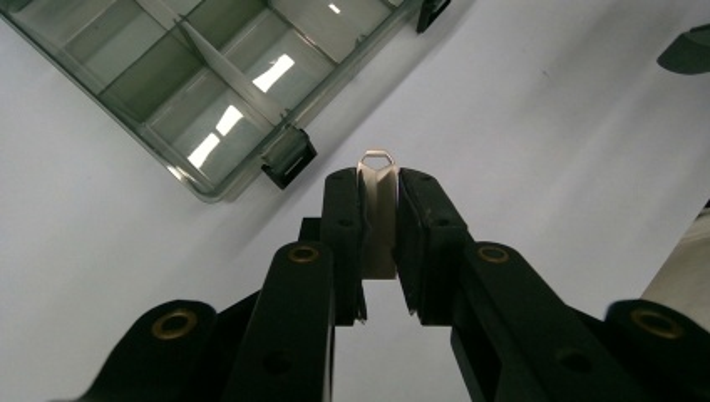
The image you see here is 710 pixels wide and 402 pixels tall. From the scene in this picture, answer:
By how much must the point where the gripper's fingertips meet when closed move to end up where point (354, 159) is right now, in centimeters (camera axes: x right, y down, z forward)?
(-1.0, -2.4, 8.7)

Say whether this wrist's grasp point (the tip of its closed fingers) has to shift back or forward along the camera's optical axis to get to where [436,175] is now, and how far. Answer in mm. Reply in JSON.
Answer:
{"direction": "forward", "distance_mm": 90}

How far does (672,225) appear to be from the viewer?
21.0 cm

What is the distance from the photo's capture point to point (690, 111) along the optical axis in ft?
0.722

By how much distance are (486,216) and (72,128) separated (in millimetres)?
226

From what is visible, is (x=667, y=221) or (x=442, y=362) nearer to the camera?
(x=442, y=362)

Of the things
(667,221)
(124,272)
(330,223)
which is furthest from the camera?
(667,221)

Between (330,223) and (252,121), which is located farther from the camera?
(252,121)

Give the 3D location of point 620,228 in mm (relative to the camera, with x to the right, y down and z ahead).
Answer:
(152, 16, 207)

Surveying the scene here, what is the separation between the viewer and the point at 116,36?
0.641ft

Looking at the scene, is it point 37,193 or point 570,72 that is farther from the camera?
point 570,72

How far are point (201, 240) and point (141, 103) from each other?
7.3 cm

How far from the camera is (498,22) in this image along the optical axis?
0.216 metres

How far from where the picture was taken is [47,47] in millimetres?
162

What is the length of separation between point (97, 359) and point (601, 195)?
0.927 feet

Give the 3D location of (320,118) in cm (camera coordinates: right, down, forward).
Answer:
(-1.9, -4.6, 20.0)

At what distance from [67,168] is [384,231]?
7.13 inches

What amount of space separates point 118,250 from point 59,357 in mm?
57

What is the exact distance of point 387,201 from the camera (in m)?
0.098

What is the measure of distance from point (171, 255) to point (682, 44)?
228 millimetres

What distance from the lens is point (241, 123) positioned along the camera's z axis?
19.6cm

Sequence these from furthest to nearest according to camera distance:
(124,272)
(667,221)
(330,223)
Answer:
(667,221) → (124,272) → (330,223)

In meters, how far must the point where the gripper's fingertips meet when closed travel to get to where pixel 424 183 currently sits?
0.022

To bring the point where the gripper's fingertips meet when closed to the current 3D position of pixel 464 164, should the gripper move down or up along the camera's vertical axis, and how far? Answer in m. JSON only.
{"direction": "up", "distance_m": 0.022}

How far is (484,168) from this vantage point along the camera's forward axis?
8.05 inches

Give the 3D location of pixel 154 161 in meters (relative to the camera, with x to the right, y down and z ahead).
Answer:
(-0.105, -0.021, 0.190)

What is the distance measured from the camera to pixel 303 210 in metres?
0.193
